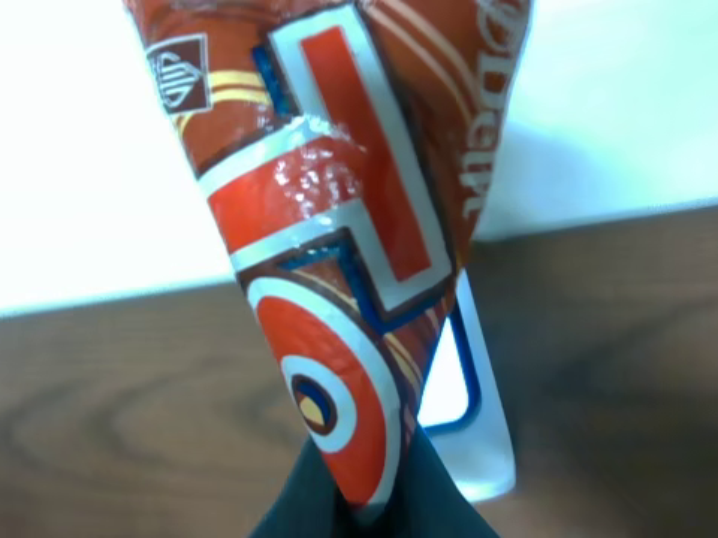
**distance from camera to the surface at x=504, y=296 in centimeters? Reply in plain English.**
In this image, the depth of the surface at x=504, y=296 is roughly 31.4cm.

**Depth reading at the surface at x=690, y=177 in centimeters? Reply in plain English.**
Relative to the camera, the surface at x=690, y=177 sits at a depth of 31.3cm.

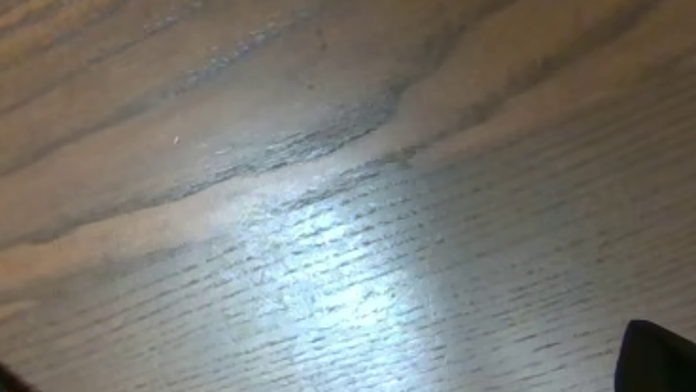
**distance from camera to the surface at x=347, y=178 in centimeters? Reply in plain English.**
In this image, the depth of the surface at x=347, y=178 is roughly 18.5cm.

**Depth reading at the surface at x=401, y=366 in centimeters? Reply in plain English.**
Relative to the camera, the surface at x=401, y=366 sits at a depth of 21.8cm.

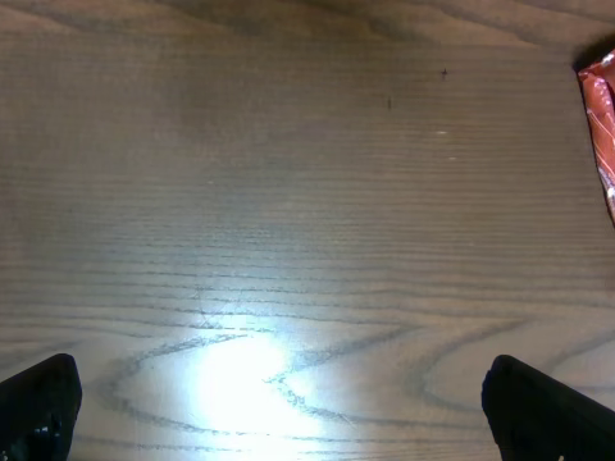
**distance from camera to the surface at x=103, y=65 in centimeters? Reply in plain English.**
In this image, the depth of the surface at x=103, y=65 is roughly 22.2cm.

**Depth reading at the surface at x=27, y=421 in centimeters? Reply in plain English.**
Relative to the camera, the surface at x=27, y=421 sits at a depth of 7.5cm.

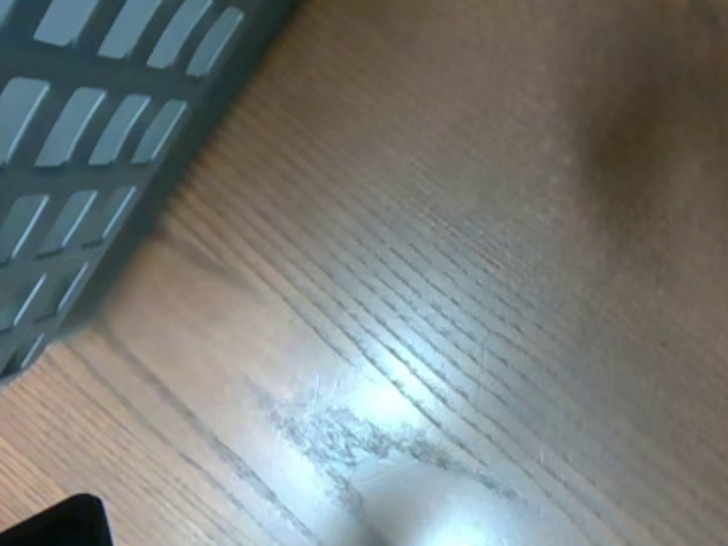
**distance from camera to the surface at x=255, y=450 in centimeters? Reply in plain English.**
In this image, the depth of the surface at x=255, y=450 is roughly 29.5cm.

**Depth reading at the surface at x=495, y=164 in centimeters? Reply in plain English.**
Relative to the camera, the surface at x=495, y=164 sits at a depth of 24.8cm.

